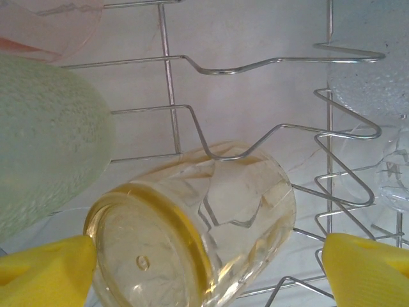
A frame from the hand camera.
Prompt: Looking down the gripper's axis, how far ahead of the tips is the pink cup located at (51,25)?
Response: ~11.0 centimeters

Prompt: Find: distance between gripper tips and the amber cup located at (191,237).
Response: ~1.9 centimeters

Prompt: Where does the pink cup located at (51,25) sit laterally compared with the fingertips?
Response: 10.1 centimeters left

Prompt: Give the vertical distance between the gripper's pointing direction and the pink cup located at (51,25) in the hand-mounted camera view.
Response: 7.6 centimeters up

